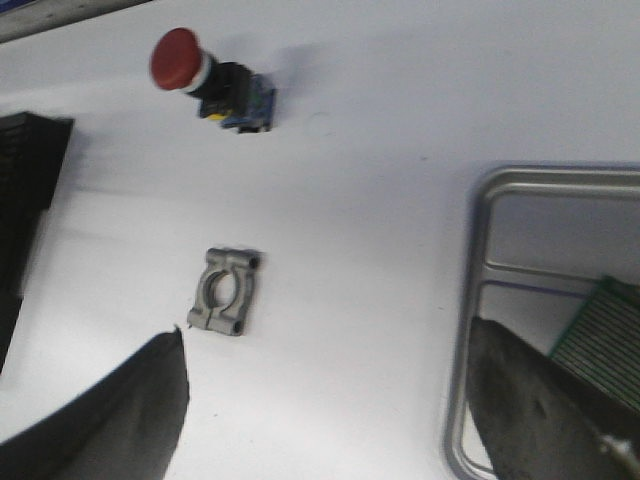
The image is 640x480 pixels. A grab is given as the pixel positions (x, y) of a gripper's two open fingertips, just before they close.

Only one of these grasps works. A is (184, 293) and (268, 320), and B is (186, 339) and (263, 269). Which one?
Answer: A

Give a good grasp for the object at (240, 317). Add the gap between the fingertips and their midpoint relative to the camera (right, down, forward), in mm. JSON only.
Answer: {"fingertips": [[194, 281], [264, 300]], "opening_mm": 62, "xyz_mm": [-58, 40, 319]}

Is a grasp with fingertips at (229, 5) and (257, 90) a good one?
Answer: No

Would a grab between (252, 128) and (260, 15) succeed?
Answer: No

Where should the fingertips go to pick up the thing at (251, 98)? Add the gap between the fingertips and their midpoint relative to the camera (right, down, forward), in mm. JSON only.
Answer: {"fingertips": [[183, 122], [233, 40]], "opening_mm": 59, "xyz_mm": [-67, -91, 306]}

